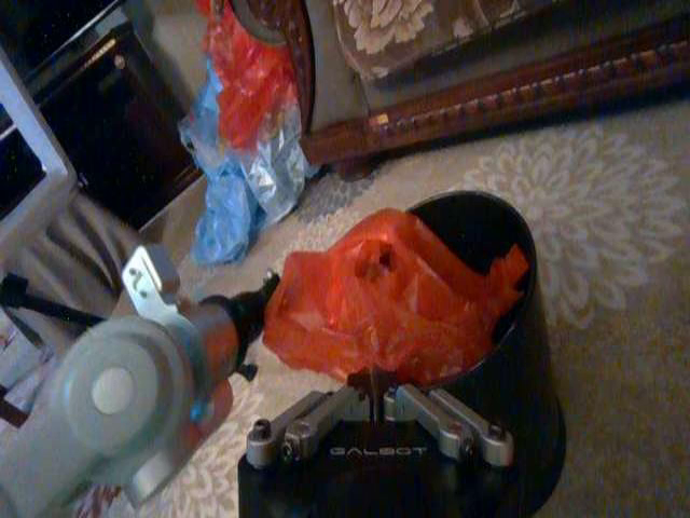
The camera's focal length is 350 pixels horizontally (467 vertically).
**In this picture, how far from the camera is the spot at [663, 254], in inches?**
21.8 in

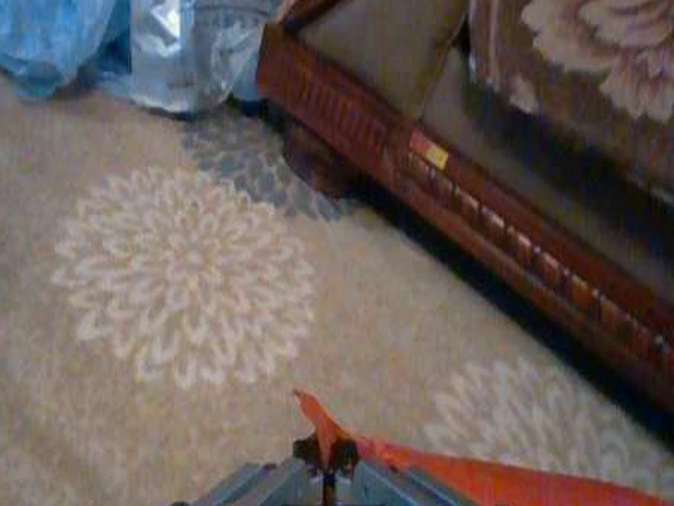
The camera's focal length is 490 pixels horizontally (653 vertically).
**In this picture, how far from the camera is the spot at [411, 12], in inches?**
26.0 in

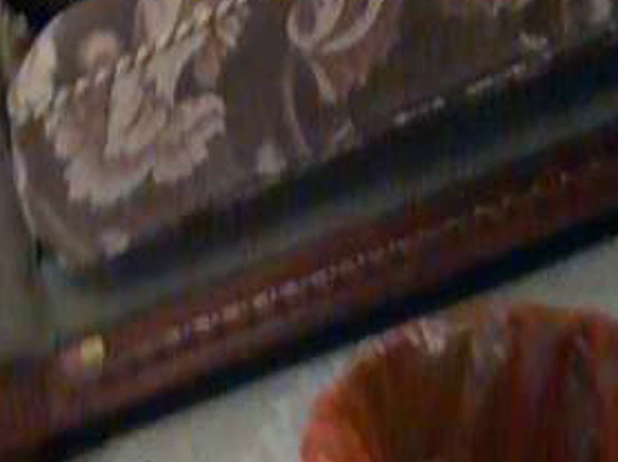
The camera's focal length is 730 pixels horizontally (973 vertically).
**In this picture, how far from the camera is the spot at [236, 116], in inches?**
31.9 in

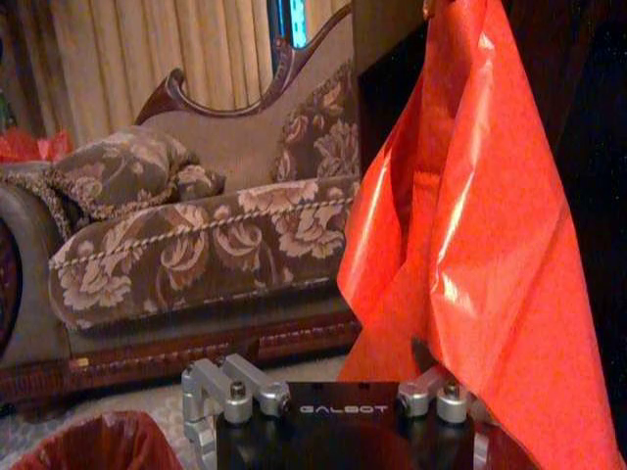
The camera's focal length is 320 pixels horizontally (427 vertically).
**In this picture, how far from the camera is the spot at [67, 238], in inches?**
38.4 in

